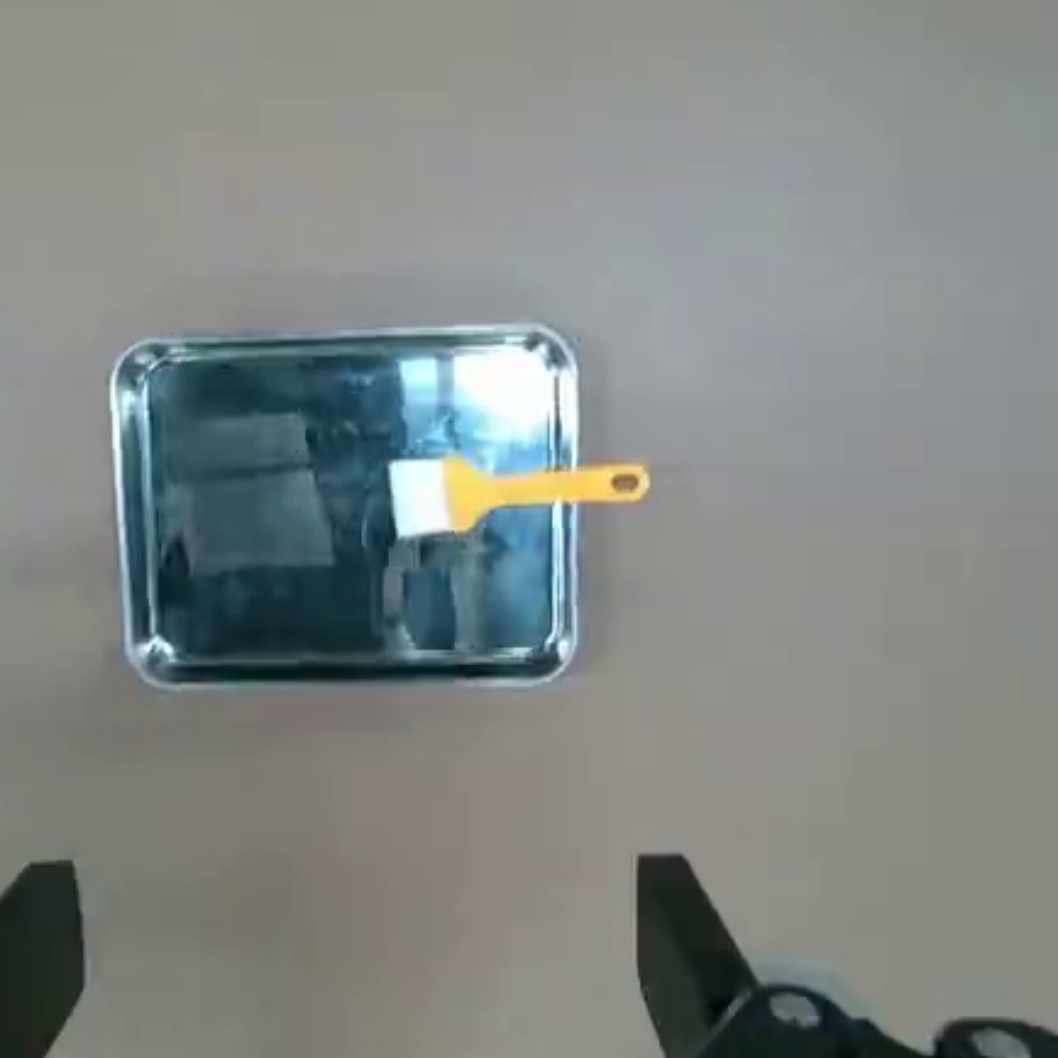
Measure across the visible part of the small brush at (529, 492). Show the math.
Actual span ≈ 14.7 cm
Edge pixels: (393, 499), (649, 486)
Span in the image = sqrt((649 - 393)^2 + (499 - 486)^2) = 256 px
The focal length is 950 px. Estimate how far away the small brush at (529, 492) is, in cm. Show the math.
Depth = focal length * actual span / span in the image = 950 * 14.7 / 256 = 54.6 cm
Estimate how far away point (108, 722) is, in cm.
58.5
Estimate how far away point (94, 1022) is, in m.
0.609
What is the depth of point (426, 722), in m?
0.575
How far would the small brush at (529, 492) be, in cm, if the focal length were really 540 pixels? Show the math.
Depth = focal length * actual span / span in the image = 540 * 14.7 / 256 = 31.0 cm
